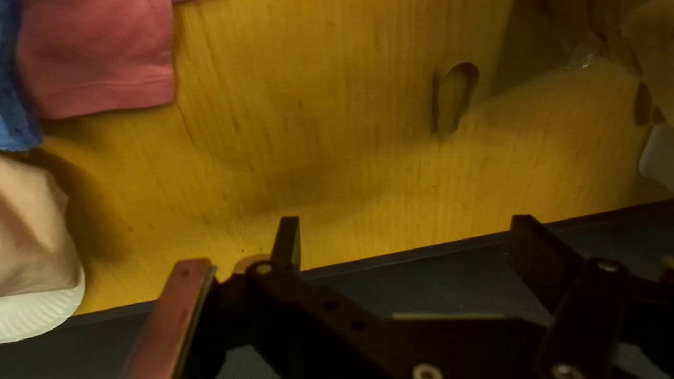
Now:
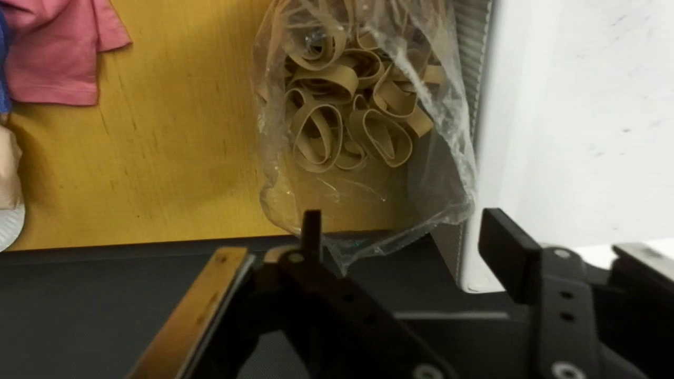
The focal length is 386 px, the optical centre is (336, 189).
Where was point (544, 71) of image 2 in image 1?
out of view
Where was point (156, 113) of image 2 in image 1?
[272, 101]
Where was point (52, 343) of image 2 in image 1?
out of view
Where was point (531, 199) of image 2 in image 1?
out of view
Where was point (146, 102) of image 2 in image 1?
[256, 84]
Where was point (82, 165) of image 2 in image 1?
[159, 196]
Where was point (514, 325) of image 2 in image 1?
on the gripper
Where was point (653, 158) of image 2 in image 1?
out of view
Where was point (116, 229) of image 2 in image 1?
hidden
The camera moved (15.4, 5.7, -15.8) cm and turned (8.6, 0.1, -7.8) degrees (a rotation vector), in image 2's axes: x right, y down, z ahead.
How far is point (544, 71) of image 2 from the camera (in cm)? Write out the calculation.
Match in image 1: out of view, so can't triangulate
Depth ≈ 24.4 cm
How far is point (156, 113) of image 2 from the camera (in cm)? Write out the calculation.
Match in image 1: (272, 101)
Lens distortion: small
Corrected for the turn = (272, 101) rotated by (-8.6, -0.1, 7.8) degrees = (281, 153)
Parallax in x = 281 - 156 = 125 px
Pixels from centre = 281 - 336 = -55 px
Depth = (focal length * move right - pixels from centre * move ahead) / parallax = (386 * 15.4 - (-55) * (-15.8)) / 125 = (5944.4 - 869) / 125 = 5075.4 / 125 = 40.6 cm
